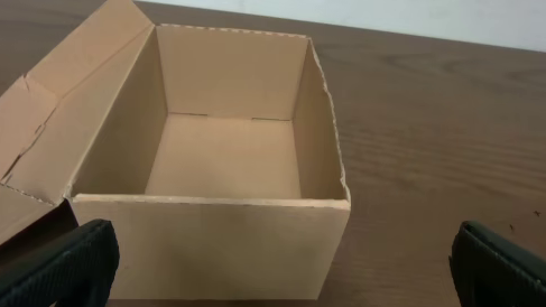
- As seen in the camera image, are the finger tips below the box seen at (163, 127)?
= yes
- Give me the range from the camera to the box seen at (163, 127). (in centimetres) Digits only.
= 34.9
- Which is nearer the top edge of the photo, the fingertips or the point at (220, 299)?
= the fingertips
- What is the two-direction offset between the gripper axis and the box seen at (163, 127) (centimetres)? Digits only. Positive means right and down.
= (-11.4, 9.4)
